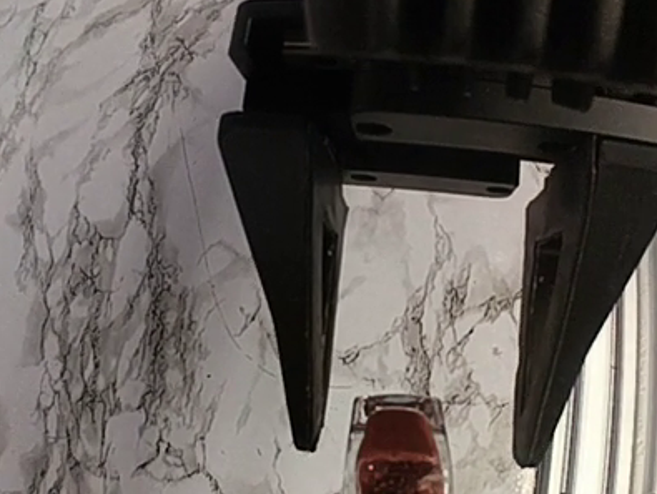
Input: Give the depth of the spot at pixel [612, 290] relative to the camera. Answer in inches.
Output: Estimated at 4.4 in.
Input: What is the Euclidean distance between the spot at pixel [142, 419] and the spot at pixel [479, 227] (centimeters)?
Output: Roughly 26.3 cm in a straight line.
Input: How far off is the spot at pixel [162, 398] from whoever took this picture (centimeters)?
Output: The spot at pixel [162, 398] sits about 34.7 cm away.
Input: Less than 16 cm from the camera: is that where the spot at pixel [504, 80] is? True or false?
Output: True
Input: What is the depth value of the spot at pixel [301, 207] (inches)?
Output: I'd say 4.7 in.
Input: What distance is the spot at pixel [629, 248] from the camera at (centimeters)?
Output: Close to 10.9 cm.
